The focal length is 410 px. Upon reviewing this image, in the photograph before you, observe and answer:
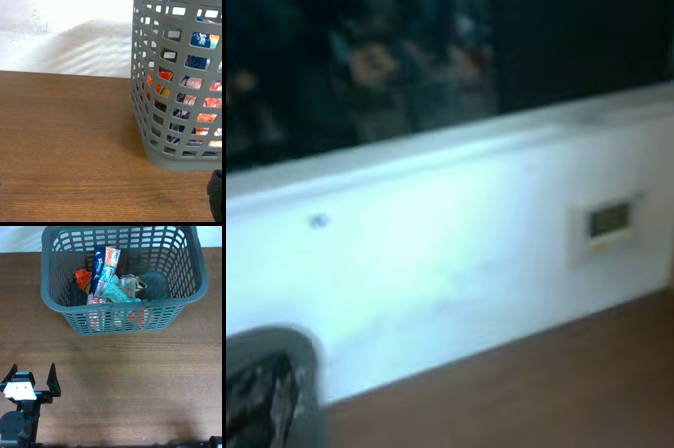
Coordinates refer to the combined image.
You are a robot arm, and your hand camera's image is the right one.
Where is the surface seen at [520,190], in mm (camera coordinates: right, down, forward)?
(99, -46, 555)

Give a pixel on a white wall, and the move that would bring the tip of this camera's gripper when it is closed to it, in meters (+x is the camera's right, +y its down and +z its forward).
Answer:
(435, 260), offset (-0.032, 0.018, 0.490)

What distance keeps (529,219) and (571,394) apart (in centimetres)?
28.6

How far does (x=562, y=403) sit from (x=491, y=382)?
119 millimetres

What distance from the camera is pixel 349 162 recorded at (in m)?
0.51

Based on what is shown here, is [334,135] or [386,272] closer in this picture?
[334,135]

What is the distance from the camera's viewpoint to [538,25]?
0.51 m

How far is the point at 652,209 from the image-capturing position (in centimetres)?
63.6

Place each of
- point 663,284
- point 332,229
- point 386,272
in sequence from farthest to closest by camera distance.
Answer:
point 663,284, point 386,272, point 332,229

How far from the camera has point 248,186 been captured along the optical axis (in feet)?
1.63

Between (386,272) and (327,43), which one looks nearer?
(327,43)

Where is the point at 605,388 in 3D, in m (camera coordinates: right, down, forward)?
(0.246, 0.261, 0.608)

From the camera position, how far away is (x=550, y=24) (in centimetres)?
50.8

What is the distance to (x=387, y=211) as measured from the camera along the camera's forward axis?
1.718ft

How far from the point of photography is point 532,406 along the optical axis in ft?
2.00

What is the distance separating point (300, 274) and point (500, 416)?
14.00 inches

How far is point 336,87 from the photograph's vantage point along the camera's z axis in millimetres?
495

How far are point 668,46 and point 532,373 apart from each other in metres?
0.56
